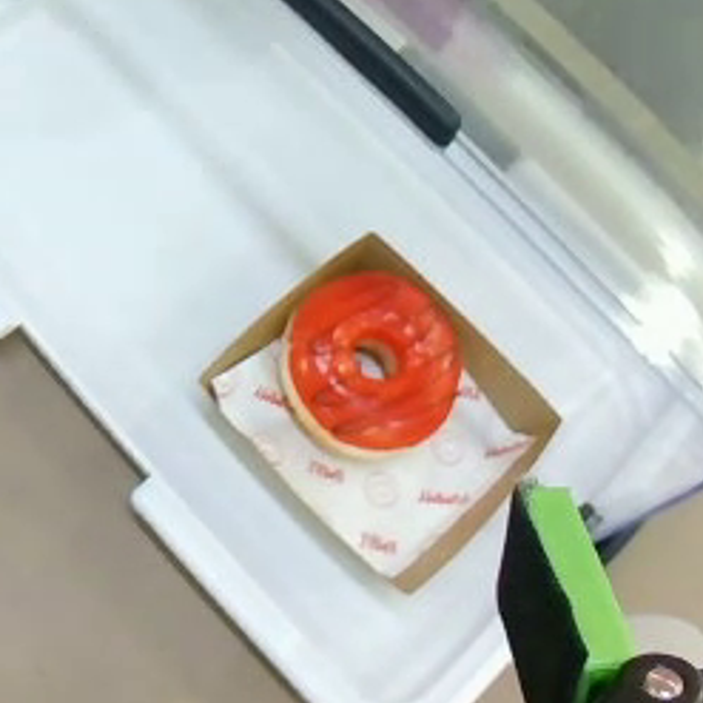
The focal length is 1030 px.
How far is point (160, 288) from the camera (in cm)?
52.8
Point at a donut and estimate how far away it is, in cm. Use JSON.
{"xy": [377, 317], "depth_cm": 50.3}
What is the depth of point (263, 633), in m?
0.442
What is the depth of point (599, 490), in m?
0.492
